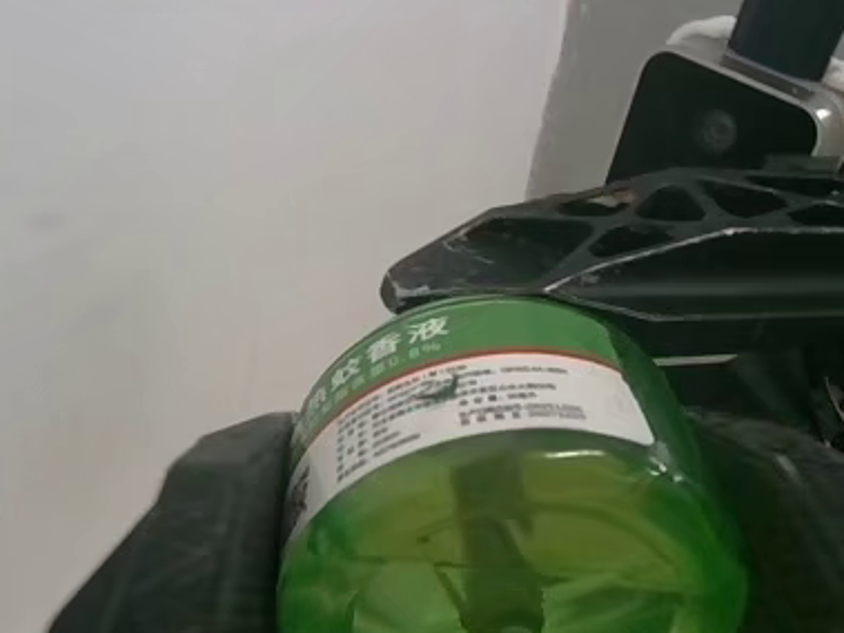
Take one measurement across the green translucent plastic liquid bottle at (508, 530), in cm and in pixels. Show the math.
True span ≈ 3.8 cm
Endpoints: (286, 530), (731, 530)
Apparent span = 731 − 286 = 445 px
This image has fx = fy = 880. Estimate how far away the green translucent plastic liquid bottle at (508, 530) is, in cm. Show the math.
Depth = focal length × true span ÷ apparent span = 880 × 3.8 ÷ 445 = 7.5 cm
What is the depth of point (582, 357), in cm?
8.1
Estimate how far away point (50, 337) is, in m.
0.310
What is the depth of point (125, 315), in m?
0.340
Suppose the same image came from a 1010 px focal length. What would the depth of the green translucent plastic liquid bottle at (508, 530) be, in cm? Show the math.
Depth = focal length × true span ÷ apparent span = 1010 × 3.8 ÷ 445 = 8.6 cm
